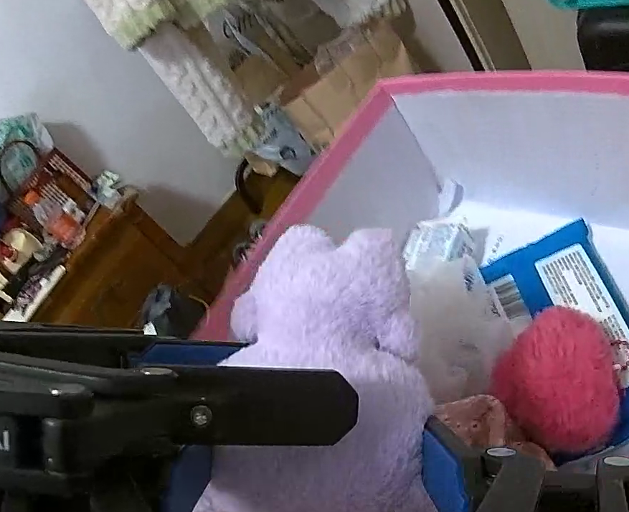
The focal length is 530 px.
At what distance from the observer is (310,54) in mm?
1525

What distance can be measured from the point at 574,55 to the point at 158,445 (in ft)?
3.566

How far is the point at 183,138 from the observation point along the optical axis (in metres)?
1.634

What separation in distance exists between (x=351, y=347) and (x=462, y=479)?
0.055 metres

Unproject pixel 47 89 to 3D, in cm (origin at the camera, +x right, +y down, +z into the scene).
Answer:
(-75.1, -49.0, 133.9)

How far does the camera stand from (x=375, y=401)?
0.441ft

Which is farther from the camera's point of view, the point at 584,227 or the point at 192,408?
the point at 584,227

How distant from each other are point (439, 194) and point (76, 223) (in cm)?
107.3

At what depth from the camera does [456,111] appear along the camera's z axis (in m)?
0.290

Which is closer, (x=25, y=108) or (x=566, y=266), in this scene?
(x=566, y=266)

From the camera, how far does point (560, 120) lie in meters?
0.246

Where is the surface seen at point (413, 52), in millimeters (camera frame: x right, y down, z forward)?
(259, -542, 1329)

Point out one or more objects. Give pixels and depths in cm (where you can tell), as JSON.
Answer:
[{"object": "lilac plush", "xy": [342, 359]}, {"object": "blue packet", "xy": [561, 278], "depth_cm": 26.2}, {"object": "red pompom", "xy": [556, 385], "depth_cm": 19.7}]

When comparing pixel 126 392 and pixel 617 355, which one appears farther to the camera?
pixel 617 355

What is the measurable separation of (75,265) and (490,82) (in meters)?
1.114

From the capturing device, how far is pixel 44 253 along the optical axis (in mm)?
1221

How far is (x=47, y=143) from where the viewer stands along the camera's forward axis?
51.54 inches

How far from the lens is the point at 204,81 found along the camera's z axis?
1033 mm
